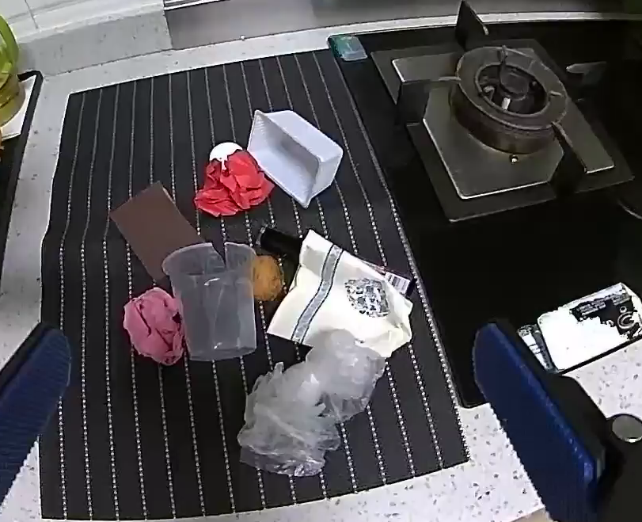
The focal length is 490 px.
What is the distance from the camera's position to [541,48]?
512 mm

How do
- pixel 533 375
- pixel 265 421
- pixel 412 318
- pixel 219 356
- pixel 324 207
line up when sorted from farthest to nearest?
pixel 324 207 > pixel 412 318 > pixel 219 356 > pixel 265 421 > pixel 533 375

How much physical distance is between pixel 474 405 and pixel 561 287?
0.126 metres

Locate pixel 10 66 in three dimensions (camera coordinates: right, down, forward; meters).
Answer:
(-0.332, -0.201, 0.413)

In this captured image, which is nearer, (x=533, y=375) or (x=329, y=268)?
(x=533, y=375)

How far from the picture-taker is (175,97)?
47.3cm

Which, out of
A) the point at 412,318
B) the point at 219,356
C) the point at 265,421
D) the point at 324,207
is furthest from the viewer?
the point at 324,207

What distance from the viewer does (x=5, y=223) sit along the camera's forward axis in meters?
0.391

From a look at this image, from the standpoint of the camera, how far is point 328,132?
0.451 meters

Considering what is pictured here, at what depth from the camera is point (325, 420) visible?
1.025ft

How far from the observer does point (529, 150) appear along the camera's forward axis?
424 mm

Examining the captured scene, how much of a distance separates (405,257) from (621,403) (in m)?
0.224

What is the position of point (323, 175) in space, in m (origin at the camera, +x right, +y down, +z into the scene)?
(0.002, -0.069, 0.388)

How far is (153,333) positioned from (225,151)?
0.184 meters

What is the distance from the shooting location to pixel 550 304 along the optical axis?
362mm

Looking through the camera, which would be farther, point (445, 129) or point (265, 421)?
point (445, 129)

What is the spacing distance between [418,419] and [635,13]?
2.338 ft

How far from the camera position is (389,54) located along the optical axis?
495 mm

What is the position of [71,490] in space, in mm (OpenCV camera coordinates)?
(-171, 173, 289)

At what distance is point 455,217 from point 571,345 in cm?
14.5

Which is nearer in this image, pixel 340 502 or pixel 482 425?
pixel 340 502

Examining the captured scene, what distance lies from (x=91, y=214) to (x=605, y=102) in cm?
56.3

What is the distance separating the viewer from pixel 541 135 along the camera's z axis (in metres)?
0.409
